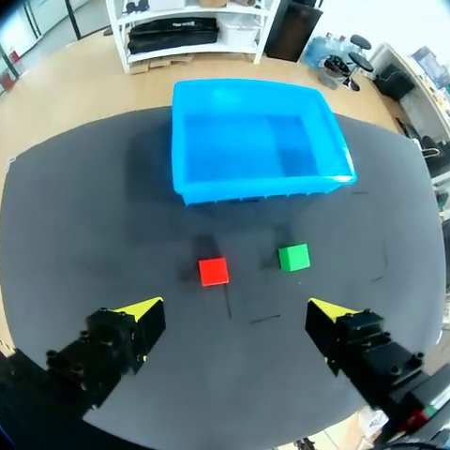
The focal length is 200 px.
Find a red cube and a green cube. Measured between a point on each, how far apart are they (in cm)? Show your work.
Red cube: pixel (214, 272), depth ~ 21.7 cm
Green cube: pixel (293, 256), depth ~ 23.2 cm
Difference across the image ~ 9.6 cm
Depth difference = 23.2 - 21.7 = 1.5 cm
Straight-line distance = sqrt(difference across the image**2 + depth difference**2) = sqrt(9.6**2 + 1.5**2) = 9.7 cm
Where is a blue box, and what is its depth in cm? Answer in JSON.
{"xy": [254, 139], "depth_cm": 27.8}
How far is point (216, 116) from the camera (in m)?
0.272
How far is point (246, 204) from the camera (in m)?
0.263
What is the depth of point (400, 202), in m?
0.324
